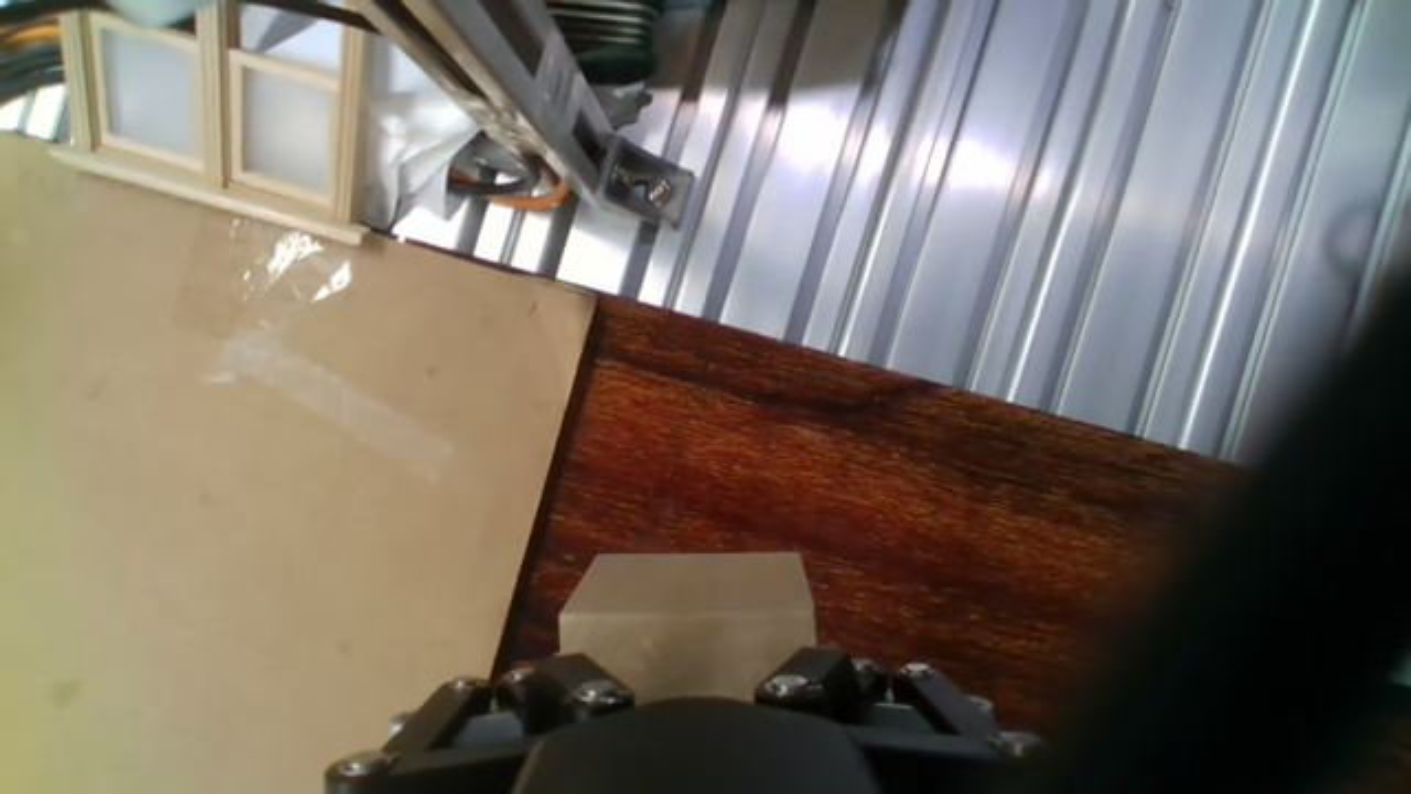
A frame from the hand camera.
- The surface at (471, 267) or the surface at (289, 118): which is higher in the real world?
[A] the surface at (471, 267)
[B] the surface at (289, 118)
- [B] the surface at (289, 118)
